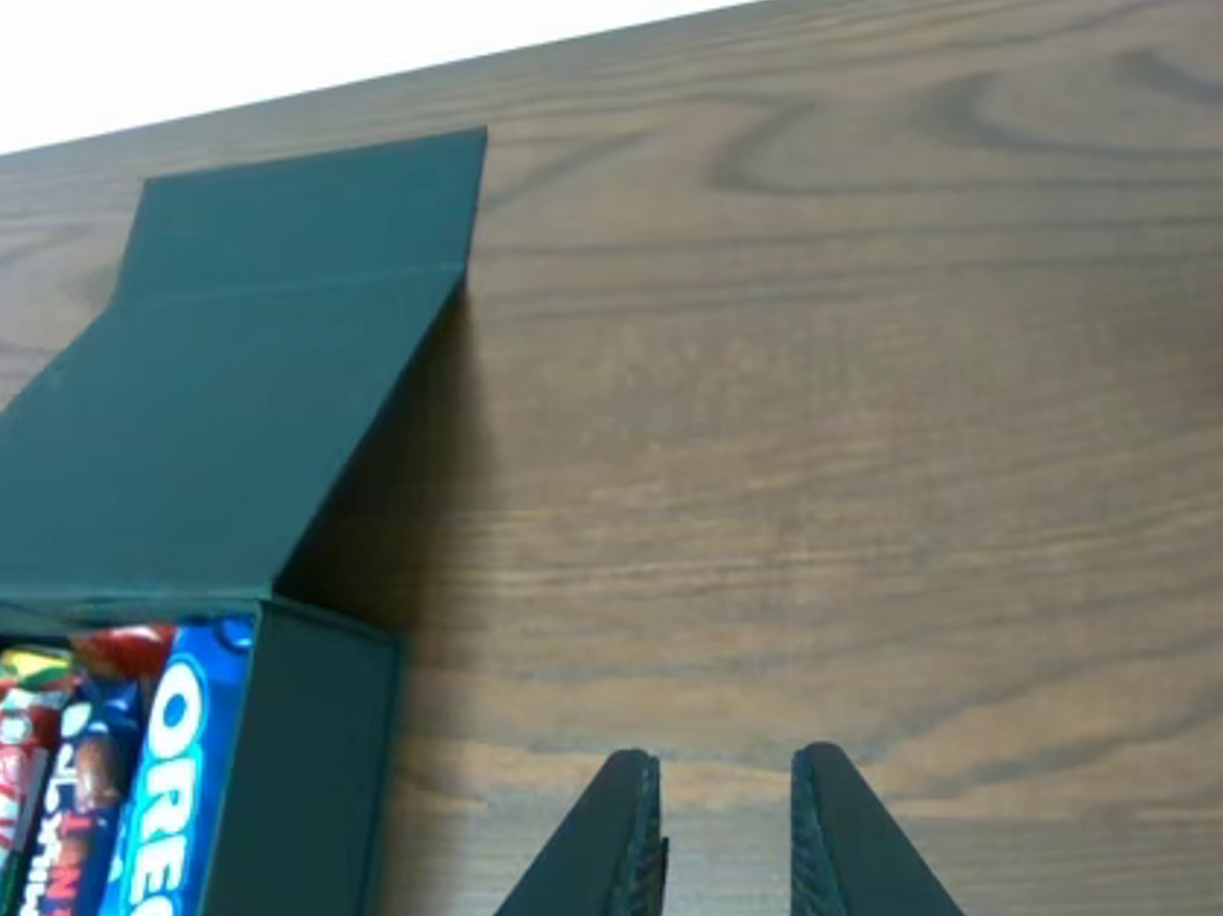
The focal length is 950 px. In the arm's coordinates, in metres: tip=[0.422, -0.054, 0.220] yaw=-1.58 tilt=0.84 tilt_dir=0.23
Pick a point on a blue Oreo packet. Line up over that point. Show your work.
Blue Oreo packet: at (173, 812)
Where the gripper would land: (899, 837)
Error right in the picture ≈ -0.213 m
Error up in the picture ≈ 0.005 m
Picture right, in the arm's axes = (cos(yaw), sin(yaw)) = (cos(-1.58), sin(-1.58)) = (-0.009, -1.000)
Picture up, in the arm's axes = (-sin(yaw), cos(yaw)) = (1.000, -0.009)
Move = error right × picture right + error up × picture up = -0.213 × (-0.009, -1.000) + 0.005 × (1.000, -0.009) = (0.007, 0.213) m
New position = tip + move = (0.422, -0.054) + (0.007, 0.213) = (0.429, 0.159) m
Distance to move = √(0.007² + 0.213²) = 0.213 m
Lined up already (within 0.02 m)? 0.213 ≥ 0.02, so no
